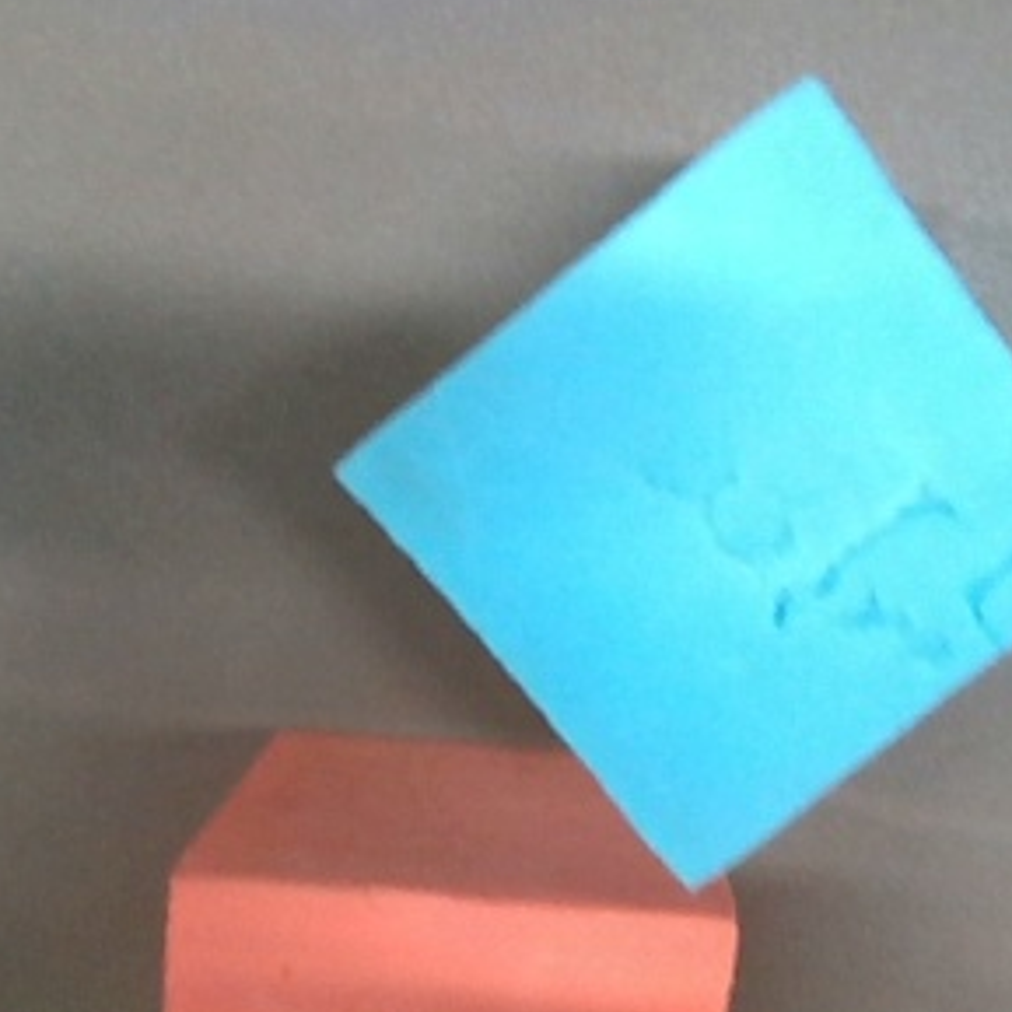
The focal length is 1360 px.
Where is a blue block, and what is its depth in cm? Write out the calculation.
Position in the image: (744, 495)
Endpoints: (517, 678), (979, 308)
Size in the image = sqrt((979 - 517)^2 + (678 - 308)^2) = 592 px
Actual size: about 5.9 cm
Depth = focal length * actual size / size in the image = 1360 * 5.9 / 592 = 13.6 cm
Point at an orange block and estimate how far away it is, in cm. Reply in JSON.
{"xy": [449, 992], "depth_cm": 14.6}
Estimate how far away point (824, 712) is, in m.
0.141
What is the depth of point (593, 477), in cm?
13.6
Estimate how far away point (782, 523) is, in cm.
13.7
